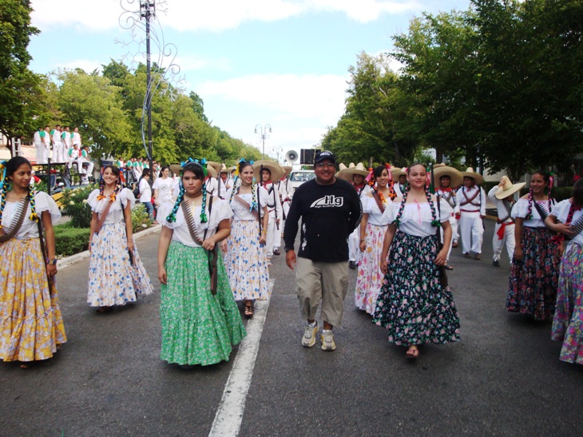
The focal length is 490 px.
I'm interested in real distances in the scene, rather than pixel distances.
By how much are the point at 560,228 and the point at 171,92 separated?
10.5 meters

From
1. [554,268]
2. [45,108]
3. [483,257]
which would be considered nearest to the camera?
[554,268]

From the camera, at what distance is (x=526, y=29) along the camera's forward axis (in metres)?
14.0

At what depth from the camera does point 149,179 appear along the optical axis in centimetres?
1716

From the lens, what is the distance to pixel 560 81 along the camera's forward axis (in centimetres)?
1338

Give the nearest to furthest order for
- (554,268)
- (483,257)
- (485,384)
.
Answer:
(485,384) < (554,268) < (483,257)

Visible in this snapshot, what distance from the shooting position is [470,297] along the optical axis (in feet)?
23.0

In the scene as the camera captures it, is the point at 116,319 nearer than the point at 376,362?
No

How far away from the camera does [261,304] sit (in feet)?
21.2

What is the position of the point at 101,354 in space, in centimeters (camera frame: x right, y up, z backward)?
(-183, -131, -472)

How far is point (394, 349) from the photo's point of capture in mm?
4840

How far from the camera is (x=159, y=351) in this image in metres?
4.76

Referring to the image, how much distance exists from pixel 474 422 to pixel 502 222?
263 inches

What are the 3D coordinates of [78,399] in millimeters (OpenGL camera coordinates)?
(-1635, -1393, -3758)

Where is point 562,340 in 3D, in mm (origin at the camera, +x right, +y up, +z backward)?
(2718, -1225, -4902)

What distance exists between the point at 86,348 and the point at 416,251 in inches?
133

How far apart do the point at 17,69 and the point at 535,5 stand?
2429 cm

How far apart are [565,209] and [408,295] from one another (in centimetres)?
188

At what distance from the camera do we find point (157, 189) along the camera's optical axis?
49.6ft

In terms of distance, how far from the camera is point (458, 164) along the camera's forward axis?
3100 cm

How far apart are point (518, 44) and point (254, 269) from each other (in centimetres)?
1215

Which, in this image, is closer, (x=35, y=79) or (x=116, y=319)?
(x=116, y=319)

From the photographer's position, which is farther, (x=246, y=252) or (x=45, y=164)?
(x=45, y=164)
